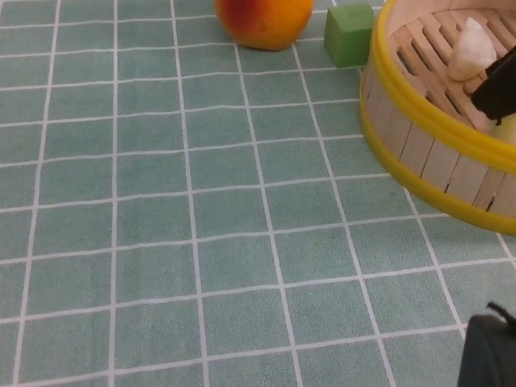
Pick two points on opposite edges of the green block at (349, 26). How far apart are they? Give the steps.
Actual size ≈ 4.8 cm
Opposite edges: (349, 4), (349, 66)
Size in the image = 66 - 4 = 62 px
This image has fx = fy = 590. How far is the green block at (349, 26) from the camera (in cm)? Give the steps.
Depth = focal length × actual size / size in the image = 590 × 4.8 / 62 = 45.7 cm
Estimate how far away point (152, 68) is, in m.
0.48
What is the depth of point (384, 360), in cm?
32.7
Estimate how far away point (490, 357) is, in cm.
9.9
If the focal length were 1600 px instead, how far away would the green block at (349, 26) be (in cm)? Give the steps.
Depth = focal length × actual size / size in the image = 1600 × 4.8 / 62 = 123.9 cm
